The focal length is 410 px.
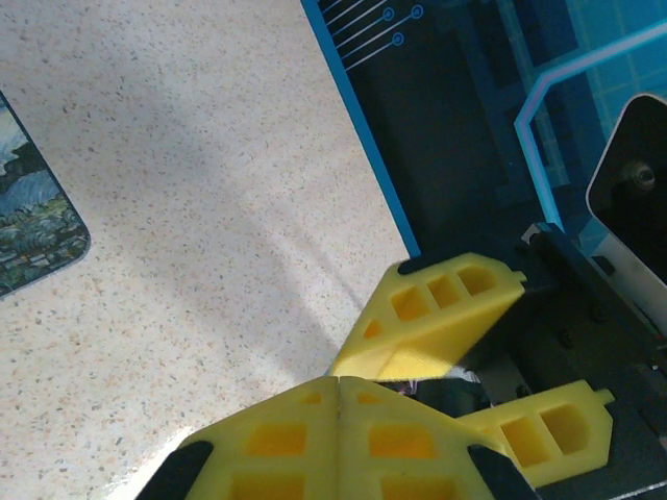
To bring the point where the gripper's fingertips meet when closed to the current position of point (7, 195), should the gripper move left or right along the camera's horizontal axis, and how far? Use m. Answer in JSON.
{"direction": "left", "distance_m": 0.158}

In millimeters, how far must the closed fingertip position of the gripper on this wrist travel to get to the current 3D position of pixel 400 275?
52

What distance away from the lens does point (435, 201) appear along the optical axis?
66.7 cm

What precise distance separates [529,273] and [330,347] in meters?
0.353

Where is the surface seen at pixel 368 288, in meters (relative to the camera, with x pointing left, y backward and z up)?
(-0.047, -0.548, -0.052)

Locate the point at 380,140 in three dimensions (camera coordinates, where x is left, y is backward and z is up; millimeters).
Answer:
(-78, -671, 181)

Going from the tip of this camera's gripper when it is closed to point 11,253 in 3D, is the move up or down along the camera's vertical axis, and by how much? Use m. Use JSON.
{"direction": "up", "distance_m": 0.032}

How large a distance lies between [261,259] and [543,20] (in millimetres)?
455

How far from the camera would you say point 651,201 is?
0.105 meters

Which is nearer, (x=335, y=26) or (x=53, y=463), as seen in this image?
(x=53, y=463)

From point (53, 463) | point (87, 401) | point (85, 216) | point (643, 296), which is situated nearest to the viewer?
point (643, 296)

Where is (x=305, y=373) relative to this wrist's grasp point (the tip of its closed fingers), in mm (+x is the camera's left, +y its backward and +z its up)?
(30, -331, -95)

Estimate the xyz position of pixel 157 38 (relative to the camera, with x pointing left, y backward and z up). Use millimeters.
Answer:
(162, -371, 195)

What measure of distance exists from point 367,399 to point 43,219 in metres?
0.202

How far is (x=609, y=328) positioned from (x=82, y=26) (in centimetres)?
39.8

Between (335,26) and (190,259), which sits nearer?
(190,259)

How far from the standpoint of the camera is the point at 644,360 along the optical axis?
0.364 feet

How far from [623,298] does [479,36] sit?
0.522 metres

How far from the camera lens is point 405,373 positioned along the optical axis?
142 millimetres

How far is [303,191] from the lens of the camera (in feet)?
1.600

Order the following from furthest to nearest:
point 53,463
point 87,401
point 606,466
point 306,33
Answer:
point 306,33, point 87,401, point 53,463, point 606,466

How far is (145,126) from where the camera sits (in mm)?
342

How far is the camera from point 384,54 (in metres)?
0.612

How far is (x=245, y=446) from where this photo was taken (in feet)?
0.210

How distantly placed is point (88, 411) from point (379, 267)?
40.1 centimetres

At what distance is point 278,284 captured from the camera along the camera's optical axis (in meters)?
0.422

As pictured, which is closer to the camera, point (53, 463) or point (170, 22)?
point (53, 463)
